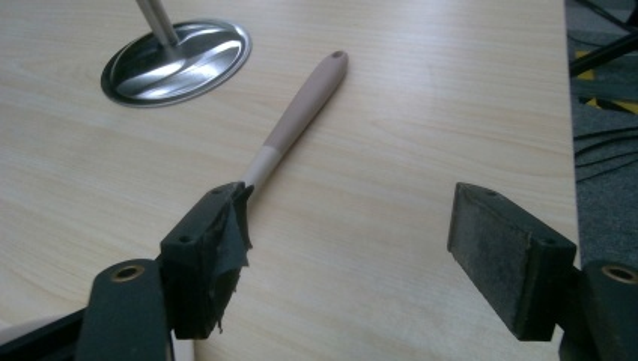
Which object, point column 72, row 273 or point column 525, row 66, has more distance to the camera?
Answer:
Point column 525, row 66 lies farther out.
From the camera, how far is point column 438, row 312?
Answer:
I'd say 16.1 cm.
What's the distance between point column 233, row 149 and point column 438, row 312?
Answer:
They're about 17.2 cm apart.
What's the depth of point column 441, row 112 in this frame?
Answer:
About 24.3 cm.
How long would a straight line from point column 525, row 66 to point column 441, row 112 be?
Answer:
Around 8.9 cm.
Give an estimate of the distance between point column 72, row 273 and point column 285, row 160.
Answer:
About 14.8 cm.
Give me the depth of point column 285, row 160.
Answer:
Maybe 23.2 cm.
